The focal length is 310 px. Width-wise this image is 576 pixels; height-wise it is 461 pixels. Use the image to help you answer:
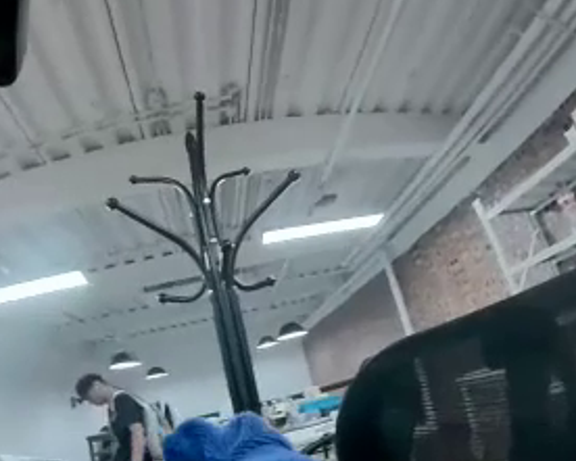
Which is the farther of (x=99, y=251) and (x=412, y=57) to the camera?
(x=99, y=251)

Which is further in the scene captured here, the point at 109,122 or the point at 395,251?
the point at 395,251

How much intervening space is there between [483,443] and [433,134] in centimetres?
306.0

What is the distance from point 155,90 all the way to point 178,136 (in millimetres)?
410

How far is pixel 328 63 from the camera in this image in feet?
7.377

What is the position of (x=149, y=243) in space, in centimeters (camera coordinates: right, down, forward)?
(-161.1, 10.1, 347.8)

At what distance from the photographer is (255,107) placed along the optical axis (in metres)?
2.405

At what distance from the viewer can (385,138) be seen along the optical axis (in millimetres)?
2672

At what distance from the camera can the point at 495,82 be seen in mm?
2196

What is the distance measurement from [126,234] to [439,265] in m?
3.653

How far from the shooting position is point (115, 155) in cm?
215.7

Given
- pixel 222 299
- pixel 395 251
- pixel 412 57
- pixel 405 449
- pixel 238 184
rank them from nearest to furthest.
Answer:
pixel 405 449, pixel 222 299, pixel 412 57, pixel 238 184, pixel 395 251

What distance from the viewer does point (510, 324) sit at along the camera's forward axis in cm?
23.1

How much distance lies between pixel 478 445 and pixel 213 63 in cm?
225.0

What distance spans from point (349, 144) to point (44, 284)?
2.857 meters

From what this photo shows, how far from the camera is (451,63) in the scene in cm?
247.8

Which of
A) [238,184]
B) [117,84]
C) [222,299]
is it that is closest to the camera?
[222,299]

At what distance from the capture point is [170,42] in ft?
5.694

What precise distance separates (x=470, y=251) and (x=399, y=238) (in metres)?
1.191

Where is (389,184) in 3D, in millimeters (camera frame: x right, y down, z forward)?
(1177, -553, 3759)

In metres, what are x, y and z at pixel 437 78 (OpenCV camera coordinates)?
(1.263, -1.315, 2.600)

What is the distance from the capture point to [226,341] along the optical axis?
52.8cm
